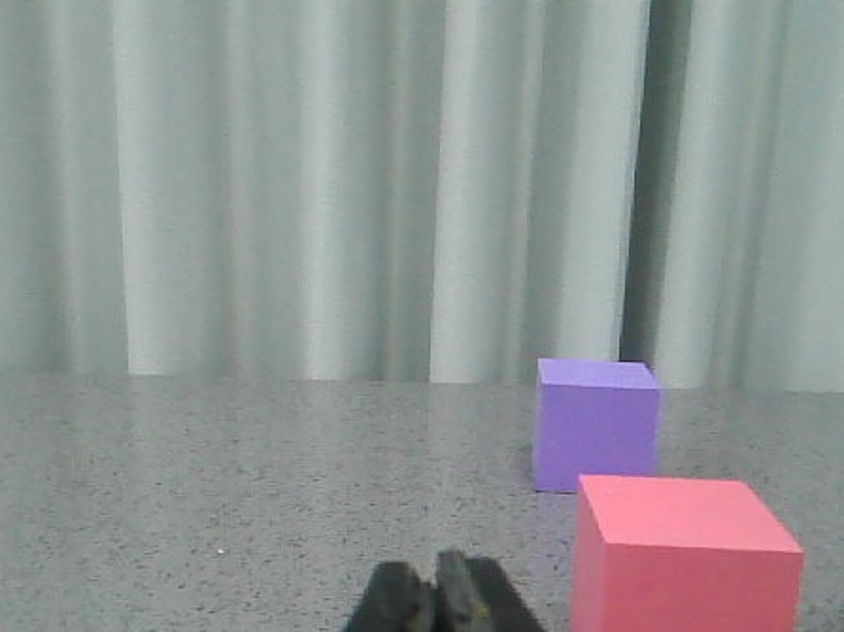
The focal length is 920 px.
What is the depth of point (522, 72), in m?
0.67
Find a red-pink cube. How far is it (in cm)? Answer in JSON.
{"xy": [688, 570], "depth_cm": 28.3}
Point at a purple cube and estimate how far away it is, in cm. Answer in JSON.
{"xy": [595, 423], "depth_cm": 47.9}
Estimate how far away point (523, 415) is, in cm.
63.4
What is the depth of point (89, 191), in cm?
69.7
